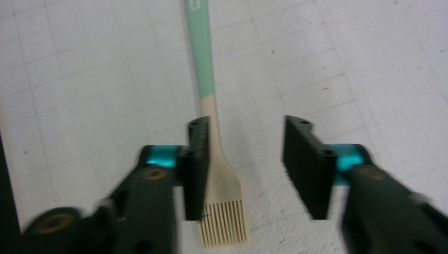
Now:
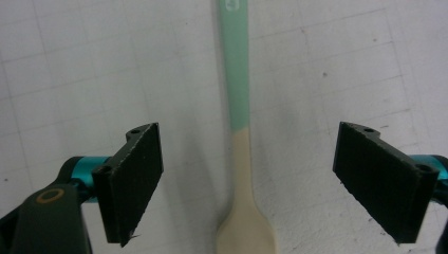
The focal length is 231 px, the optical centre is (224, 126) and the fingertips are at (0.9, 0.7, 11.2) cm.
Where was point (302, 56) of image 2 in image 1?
[253, 39]
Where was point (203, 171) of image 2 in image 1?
[180, 134]
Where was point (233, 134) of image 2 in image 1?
[202, 103]
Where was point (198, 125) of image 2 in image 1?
[174, 98]
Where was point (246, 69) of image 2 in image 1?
[210, 53]
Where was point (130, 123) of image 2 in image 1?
[122, 101]
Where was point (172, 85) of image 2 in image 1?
[153, 69]
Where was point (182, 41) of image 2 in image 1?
[159, 36]
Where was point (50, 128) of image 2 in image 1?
[60, 109]
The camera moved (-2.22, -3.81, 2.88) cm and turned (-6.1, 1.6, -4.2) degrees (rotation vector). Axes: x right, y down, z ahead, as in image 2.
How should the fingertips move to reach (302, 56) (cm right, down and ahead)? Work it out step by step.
In image 1: (253, 39)
Lens distortion: small
With the camera's turn undone = (253, 39) rotated by (6.1, -1.6, 4.2) degrees = (255, 12)
Shift in x = 255 - 302 = -47 px
Pixels from centre = 255 - 224 = 31 px
Depth = (focal length · move right - pixels from centre · move ahead) / shift = (231 · (-2.22) - 31 · 2.88) / (-47) = (-512.82 - 89.28) / (-47) = -602.1 / (-47) = 12.8 cm
Right of the camera = (x - centre x) · depth / focal length = (302 - 224) · 12.8 / 231 = 4.3 cm
Down from the camera = (y - centre y) · depth / focal length = (56 - 126) · 12.8 / 231 = -3.9 cm
From the fingertips = (right, down, depth) - fingertips = (4.3, -3.9, 12.8) - (0.9, 0.7, 11.2) = (3.4, -4.6, 1.6) cm
Between the fingers? no
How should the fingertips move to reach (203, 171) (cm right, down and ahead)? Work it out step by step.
In image 1: (180, 134)
Lens distortion: small
With the camera's turn undone = (180, 134) rotated by (6.1, -1.6, 4.2) degrees = (174, 106)
Shift in y = 106 - 171 = -65 px
Pixels from centre = 106 - 126 = -20 px
Depth = (focal length · move down - pixels from centre · move ahead) / shift = (231 · (-3.81) - (-20) · 2.88) / (-65) = (-880.11 - (-57.6)) / (-65) = -822.51 / (-65) = 12.7 cm
Right of the camera = (x - centre x) · depth / focal length = (203 - 224) · 12.7 / 231 = -1.2 cm
Down from the camera = (y - centre y) · depth / focal length = (171 - 126) · 12.7 / 231 = 2.5 cm
From the fingertips = (right, down, depth) - fingertips = (-1.2, 2.5, 12.7) - (0.9, 0.7, 11.2) = (-2.1, 1.8, 1.5) cm
Between the fingers? no
